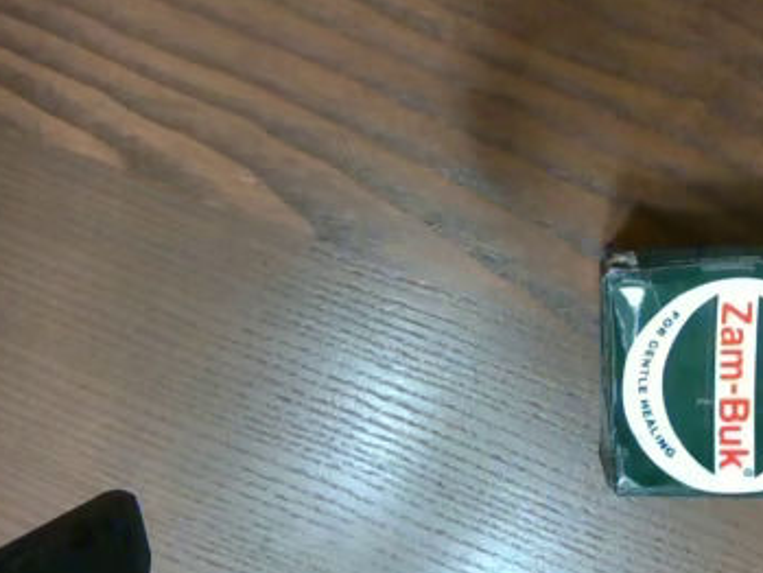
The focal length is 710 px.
gripper tip distance to the green tin located at (735, 399) ... 10 centimeters
